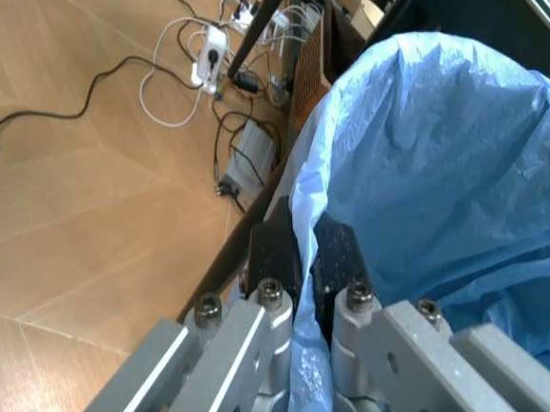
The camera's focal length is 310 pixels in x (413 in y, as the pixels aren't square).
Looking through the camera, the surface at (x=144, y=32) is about 1165 mm away.
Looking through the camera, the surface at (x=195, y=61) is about 1251 mm away.
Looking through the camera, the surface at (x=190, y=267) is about 867 mm away.
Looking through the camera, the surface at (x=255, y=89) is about 1360 mm away.
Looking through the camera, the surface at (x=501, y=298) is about 203 mm away.
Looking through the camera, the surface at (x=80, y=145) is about 846 mm away.
